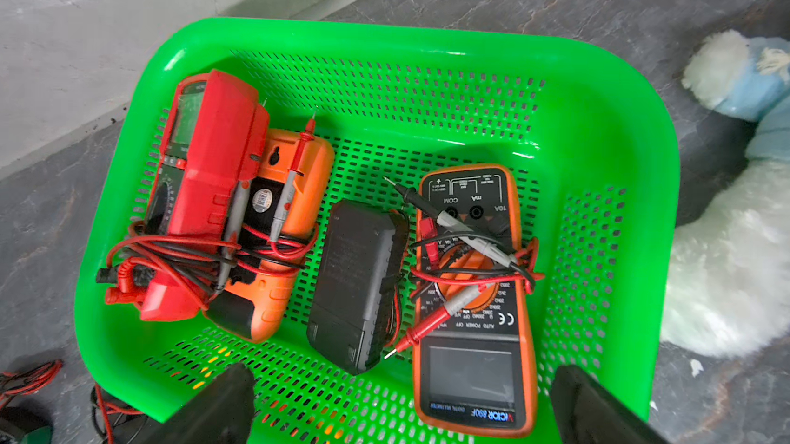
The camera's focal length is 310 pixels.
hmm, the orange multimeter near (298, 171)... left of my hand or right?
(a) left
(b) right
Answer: (a)
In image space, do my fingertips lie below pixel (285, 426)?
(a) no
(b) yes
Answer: (a)
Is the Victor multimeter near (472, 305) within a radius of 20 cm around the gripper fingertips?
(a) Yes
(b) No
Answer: (a)
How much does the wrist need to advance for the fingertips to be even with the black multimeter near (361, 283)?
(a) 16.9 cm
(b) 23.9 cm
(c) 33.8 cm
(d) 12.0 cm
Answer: (d)
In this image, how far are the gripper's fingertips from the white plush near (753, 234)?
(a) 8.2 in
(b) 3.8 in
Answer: (a)
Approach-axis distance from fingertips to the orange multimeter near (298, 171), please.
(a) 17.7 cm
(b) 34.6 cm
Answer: (a)
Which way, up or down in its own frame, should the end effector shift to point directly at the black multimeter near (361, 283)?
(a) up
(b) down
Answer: (b)
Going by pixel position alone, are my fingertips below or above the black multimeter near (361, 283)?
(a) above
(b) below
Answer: (b)
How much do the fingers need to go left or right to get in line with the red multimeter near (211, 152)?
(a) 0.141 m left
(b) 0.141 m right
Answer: (a)
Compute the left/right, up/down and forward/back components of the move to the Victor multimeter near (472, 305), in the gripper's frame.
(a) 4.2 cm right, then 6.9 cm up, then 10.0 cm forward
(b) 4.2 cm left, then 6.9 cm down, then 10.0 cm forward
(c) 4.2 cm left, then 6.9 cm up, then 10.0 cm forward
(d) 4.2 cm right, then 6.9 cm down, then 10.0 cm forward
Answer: (d)
